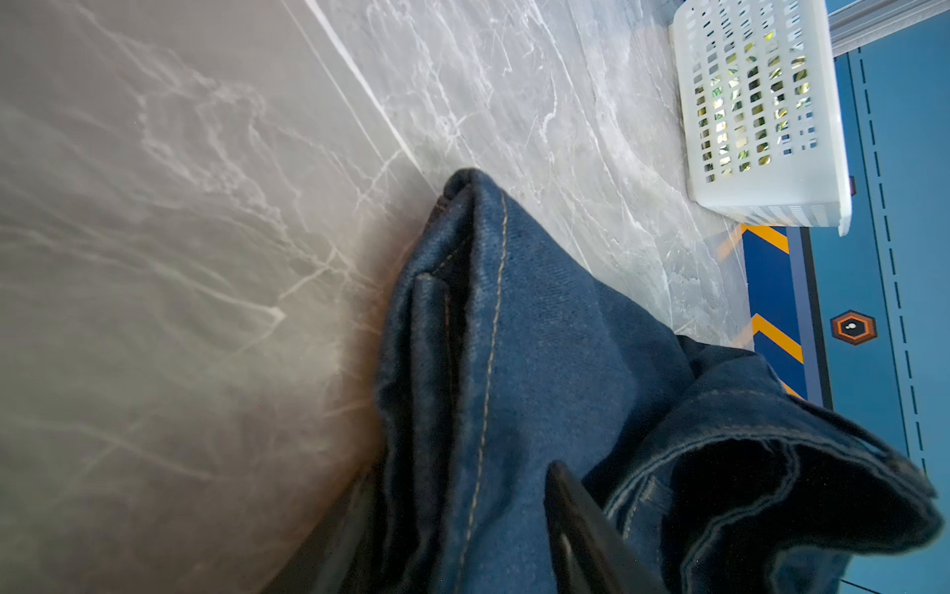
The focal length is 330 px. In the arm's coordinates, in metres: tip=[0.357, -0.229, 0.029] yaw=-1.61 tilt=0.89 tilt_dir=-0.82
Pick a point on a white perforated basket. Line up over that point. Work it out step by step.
White perforated basket: at (761, 118)
Spot straight below the gripper: (460, 483)
Gap right in the image ≈ 0.304 m
Gap up in the image ≈ 0.209 m
Image right, in the arm's axes = (cos(yaw), sin(yaw)) = (cos(-1.61), sin(-1.61)) = (-0.039, -0.999)
Image up, in the arm's axes = (-sin(yaw), cos(yaw)) = (0.999, -0.039)
Move = gap right × image right + gap up × image up = 0.304 × (-0.039, -0.999) + 0.209 × (0.999, -0.039) = (0.197, -0.312) m
Goal = tip + move = (0.357, -0.229) + (0.197, -0.312) = (0.554, -0.541) m
Length of the move = √(0.197² + (-0.312)²) = 0.369 m
Lined up already (within 0.02 m)? 0.369 ≥ 0.02, so no
